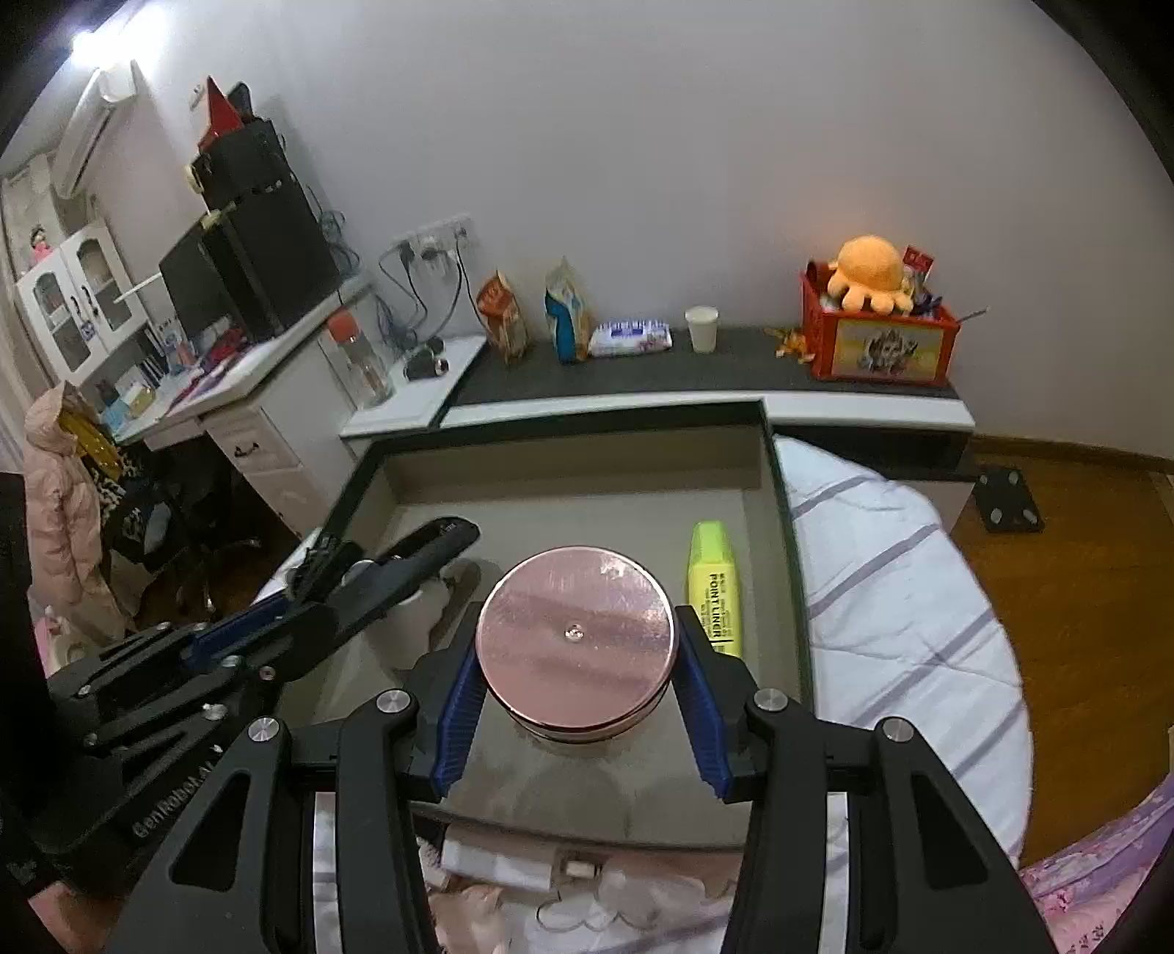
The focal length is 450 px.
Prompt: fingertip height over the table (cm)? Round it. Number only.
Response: 10

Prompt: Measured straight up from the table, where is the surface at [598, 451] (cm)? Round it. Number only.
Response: 2

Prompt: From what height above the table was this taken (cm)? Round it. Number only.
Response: 22

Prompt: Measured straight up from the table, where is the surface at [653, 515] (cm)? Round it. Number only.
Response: 0

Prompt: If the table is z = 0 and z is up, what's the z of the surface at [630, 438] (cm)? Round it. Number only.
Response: 3

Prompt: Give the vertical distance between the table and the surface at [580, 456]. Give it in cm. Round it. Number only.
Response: 2

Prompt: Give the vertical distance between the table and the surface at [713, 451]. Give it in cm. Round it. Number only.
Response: 2

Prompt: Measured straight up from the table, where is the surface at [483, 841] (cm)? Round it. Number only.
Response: 3

